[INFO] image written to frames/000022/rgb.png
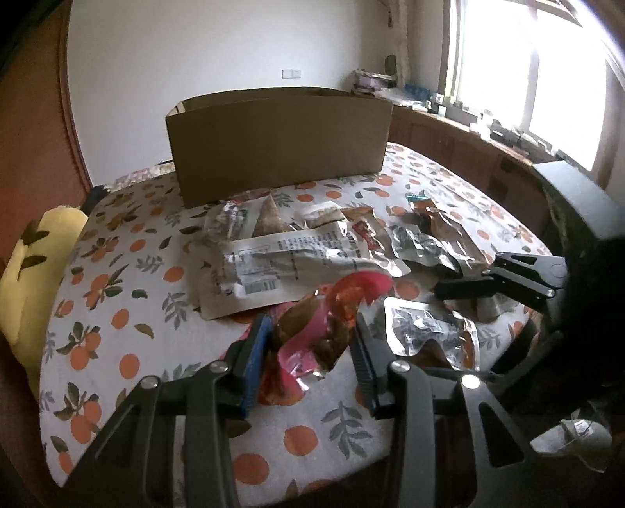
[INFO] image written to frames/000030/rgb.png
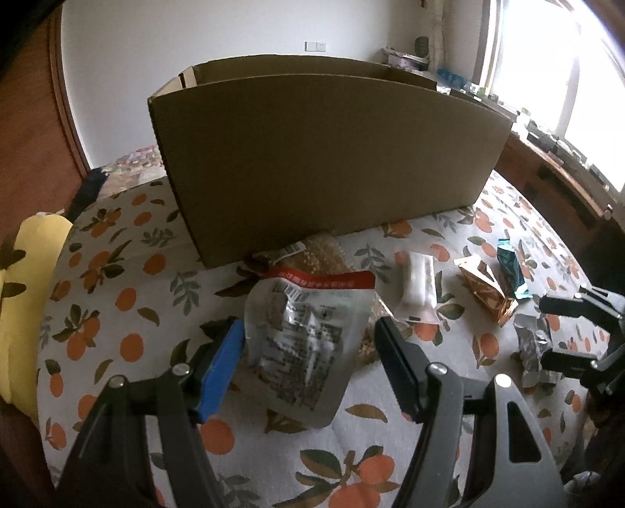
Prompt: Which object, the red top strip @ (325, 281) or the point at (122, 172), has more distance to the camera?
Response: The point at (122, 172).

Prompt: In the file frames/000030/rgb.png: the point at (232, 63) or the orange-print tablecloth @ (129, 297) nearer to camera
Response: The orange-print tablecloth @ (129, 297).

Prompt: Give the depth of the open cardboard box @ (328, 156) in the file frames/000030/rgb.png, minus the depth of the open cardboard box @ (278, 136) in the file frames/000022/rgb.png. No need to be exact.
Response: -153mm.

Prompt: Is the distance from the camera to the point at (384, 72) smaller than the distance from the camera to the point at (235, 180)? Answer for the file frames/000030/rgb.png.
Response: No.

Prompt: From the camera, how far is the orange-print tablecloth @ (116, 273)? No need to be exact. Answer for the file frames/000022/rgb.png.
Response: 210mm.

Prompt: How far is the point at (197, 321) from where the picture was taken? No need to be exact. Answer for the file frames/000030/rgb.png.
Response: 136mm.

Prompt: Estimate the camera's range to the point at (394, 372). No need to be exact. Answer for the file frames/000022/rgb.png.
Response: 71mm.

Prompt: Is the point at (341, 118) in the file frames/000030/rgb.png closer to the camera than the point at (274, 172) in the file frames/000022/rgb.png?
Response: Yes.

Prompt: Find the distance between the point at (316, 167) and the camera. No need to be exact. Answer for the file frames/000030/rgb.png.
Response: 129mm.

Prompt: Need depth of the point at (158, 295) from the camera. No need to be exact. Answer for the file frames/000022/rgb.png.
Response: 195mm.

